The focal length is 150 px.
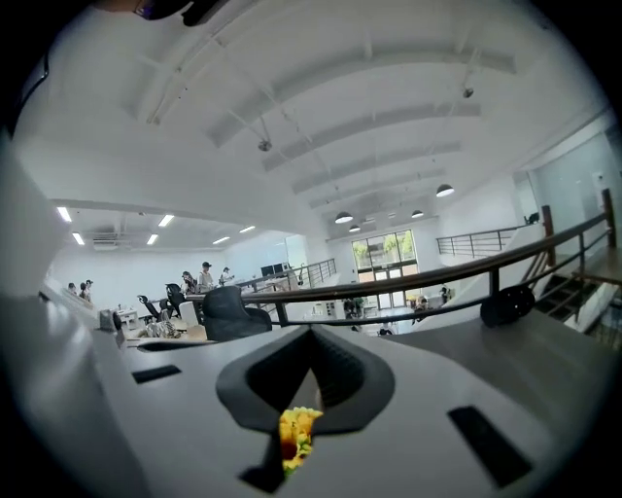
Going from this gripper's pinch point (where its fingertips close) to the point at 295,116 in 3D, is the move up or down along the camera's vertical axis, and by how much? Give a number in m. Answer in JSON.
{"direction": "up", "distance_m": 2.541}

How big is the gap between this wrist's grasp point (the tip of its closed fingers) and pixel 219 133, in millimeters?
3178

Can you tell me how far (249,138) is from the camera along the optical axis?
7.637 feet

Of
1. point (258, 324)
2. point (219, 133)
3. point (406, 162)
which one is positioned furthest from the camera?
point (406, 162)

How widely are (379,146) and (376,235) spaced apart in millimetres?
4081

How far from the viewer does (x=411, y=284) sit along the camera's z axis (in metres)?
0.663

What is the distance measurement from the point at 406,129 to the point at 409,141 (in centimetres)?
48.2

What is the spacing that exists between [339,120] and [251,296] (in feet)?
11.189

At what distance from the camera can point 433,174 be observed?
4003 mm

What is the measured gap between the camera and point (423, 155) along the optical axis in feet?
10.531

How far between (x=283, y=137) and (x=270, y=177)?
1263 mm

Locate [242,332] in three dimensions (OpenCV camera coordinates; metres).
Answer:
(-0.334, 0.387, 0.627)

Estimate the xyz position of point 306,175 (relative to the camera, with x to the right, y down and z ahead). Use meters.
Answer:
(-0.139, -2.309, 4.124)

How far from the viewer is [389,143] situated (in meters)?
3.034

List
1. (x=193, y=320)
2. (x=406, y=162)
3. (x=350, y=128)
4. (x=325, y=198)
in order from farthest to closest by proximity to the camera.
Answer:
(x=325, y=198) → (x=406, y=162) → (x=350, y=128) → (x=193, y=320)

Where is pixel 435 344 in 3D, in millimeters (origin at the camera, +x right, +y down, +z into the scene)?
(524, 389, 447)

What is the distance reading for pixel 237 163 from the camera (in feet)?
8.797

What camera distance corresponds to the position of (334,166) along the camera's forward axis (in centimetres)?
391.8

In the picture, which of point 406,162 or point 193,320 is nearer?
point 193,320

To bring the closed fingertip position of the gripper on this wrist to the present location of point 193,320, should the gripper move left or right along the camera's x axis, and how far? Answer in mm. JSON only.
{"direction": "left", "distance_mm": 1153}

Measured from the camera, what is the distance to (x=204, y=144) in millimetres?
1856

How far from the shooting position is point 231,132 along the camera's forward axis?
192.0 centimetres

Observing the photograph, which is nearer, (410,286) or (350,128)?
(410,286)

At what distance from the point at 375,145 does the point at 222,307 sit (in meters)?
4.437

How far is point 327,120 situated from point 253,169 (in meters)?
1.955

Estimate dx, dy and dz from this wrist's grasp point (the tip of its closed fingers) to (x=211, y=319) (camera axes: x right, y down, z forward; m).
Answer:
(-0.563, 0.330, 0.598)

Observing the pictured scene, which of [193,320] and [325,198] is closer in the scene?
[193,320]
